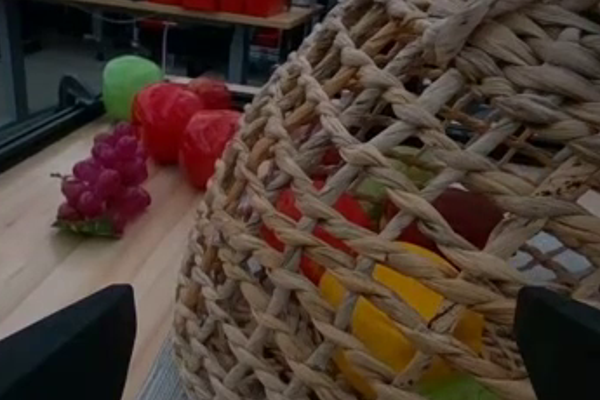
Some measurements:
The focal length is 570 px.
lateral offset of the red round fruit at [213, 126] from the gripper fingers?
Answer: left: 3.1in
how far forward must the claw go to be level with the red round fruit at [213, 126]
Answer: 17.1in
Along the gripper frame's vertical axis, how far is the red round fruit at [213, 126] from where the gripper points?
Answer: down: 1.8in
